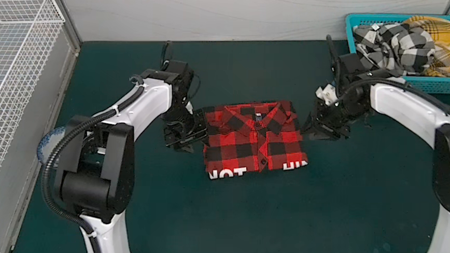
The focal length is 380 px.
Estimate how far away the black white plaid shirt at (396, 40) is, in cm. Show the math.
Opposite edges: (385, 57), (408, 24)
Real size ≈ 11.8 cm
Size in the image = √((408 − 385)² + (57 − 24)²) = 40 px
Depth = focal length × real size / size in the image = 380 × 11.8 / 40 = 112.1 cm
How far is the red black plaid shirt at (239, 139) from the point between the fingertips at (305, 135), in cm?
16.6
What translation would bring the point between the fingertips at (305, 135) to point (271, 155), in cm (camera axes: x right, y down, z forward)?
-8.4, 4.9, -0.2
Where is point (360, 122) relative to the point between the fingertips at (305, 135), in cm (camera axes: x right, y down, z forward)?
9.3, -4.9, -13.2
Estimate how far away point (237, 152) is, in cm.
94.5
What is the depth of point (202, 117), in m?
0.867
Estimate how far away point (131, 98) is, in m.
0.607
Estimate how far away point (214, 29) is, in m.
1.199
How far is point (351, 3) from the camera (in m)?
1.176
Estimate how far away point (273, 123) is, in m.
1.004
